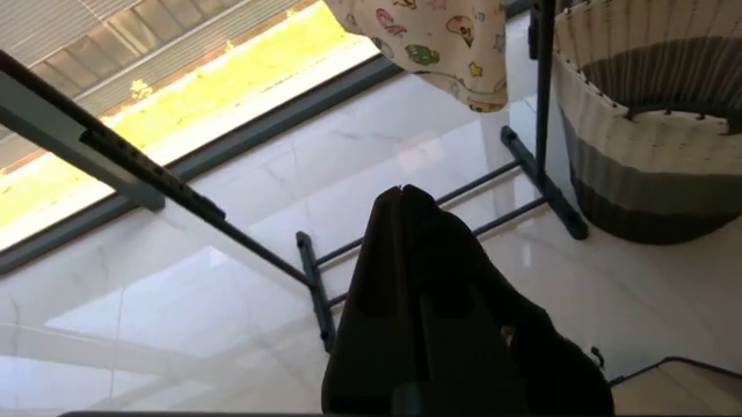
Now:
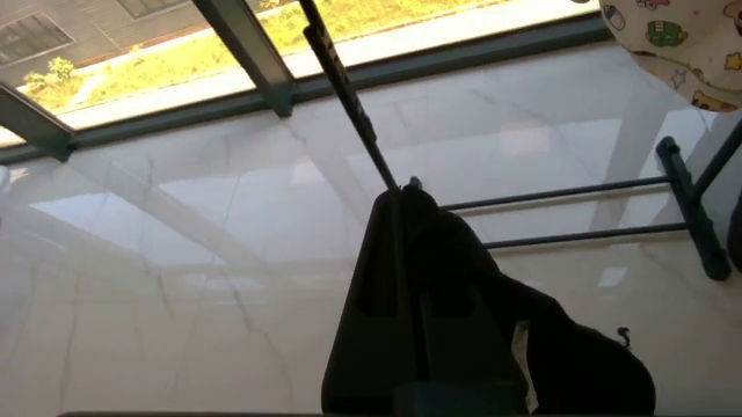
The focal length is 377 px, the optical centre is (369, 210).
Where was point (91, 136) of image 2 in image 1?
out of view
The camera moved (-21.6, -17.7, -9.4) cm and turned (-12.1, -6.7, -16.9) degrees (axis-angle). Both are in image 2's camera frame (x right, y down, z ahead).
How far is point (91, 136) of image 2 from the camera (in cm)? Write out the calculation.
Match in image 1: out of view, so can't triangulate
Estimated depth: about 177.9 cm
